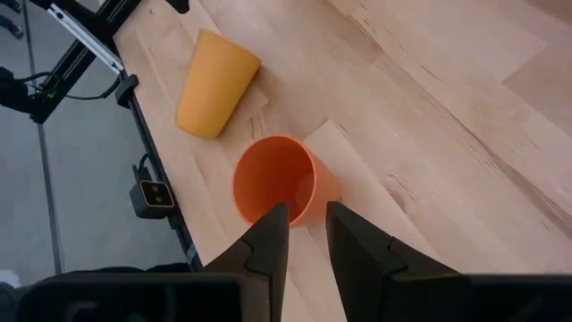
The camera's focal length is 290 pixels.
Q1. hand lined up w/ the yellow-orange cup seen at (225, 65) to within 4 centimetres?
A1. no

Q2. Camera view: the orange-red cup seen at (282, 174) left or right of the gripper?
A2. Left, that's it.

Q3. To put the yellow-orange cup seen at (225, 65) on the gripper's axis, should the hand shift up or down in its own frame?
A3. Move up.

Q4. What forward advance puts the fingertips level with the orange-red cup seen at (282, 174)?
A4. The orange-red cup seen at (282, 174): 18 centimetres.

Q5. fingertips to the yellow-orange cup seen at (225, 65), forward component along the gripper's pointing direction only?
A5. 27 centimetres or so.

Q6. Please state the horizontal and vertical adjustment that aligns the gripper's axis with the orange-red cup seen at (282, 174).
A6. It's 1 centimetre to the left and 6 centimetres down.

